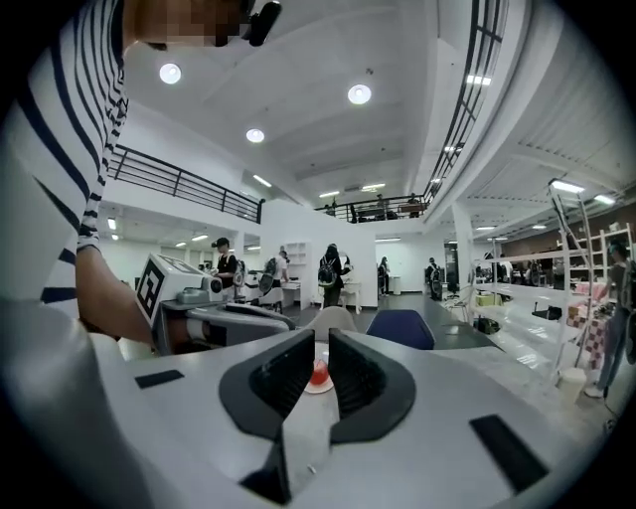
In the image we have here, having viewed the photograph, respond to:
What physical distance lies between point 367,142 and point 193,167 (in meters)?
6.03

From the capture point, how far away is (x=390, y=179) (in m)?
6.77

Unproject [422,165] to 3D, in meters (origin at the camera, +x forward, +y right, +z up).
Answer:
(4.549, 3.970, 3.437)

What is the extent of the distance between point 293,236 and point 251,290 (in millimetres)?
2049

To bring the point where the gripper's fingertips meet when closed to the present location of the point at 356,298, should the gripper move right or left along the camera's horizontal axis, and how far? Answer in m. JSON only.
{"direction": "right", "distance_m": 0.949}

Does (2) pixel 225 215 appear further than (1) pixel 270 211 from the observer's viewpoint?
No

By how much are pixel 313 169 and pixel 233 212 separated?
4206mm

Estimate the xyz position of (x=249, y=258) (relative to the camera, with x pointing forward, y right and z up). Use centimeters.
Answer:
(610.0, -296.1, -15.6)

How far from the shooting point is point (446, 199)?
8.415ft

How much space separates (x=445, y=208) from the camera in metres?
2.70

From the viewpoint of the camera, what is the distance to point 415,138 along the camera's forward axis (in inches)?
148.08

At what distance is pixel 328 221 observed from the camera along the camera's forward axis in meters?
4.32

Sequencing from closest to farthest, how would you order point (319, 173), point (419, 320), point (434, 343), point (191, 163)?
point (434, 343), point (419, 320), point (191, 163), point (319, 173)

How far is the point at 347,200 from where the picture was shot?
7683 mm

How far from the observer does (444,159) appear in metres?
2.48

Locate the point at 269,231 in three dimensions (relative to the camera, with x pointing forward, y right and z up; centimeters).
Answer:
(504.3, -171.1, 84.4)

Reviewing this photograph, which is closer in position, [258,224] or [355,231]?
[355,231]

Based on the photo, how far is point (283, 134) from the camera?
449.0 cm

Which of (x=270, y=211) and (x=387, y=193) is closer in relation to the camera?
(x=270, y=211)

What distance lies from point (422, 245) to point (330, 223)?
367.1 cm

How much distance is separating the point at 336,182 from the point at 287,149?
2.99 m

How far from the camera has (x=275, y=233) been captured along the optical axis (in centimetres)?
492.3

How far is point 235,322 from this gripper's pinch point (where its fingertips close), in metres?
0.07

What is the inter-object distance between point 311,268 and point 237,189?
3.79 m

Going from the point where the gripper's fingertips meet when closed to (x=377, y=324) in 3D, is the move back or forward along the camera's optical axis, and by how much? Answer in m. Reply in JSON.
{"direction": "forward", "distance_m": 0.776}

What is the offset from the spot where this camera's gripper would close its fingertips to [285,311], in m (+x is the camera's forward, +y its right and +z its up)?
(3.525, -0.837, -1.380)

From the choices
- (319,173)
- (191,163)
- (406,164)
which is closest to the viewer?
(191,163)
